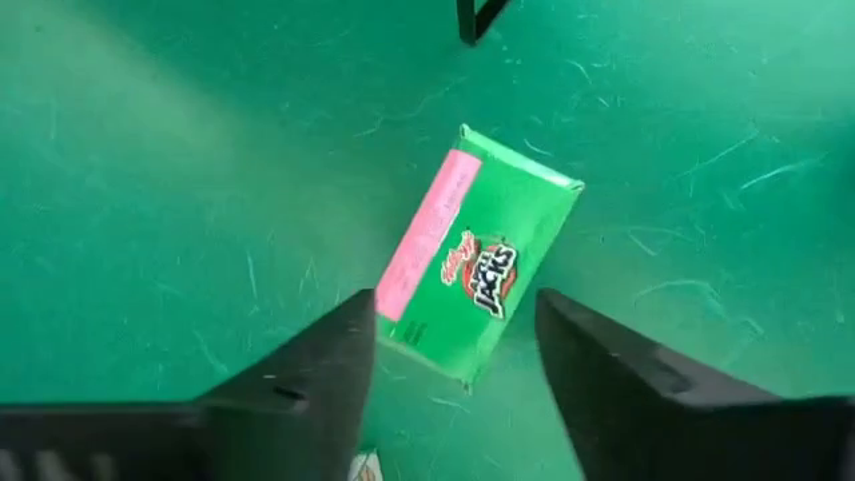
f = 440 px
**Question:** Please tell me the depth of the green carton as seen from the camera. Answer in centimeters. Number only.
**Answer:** 13.3

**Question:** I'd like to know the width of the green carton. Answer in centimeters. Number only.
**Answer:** 4.0

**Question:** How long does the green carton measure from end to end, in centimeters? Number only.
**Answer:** 7.0

